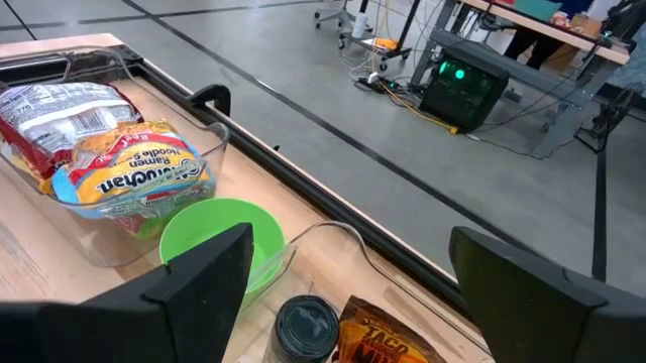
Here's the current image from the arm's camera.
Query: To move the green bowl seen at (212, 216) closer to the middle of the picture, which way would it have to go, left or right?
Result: right
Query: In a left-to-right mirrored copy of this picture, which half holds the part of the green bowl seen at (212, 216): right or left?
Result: right
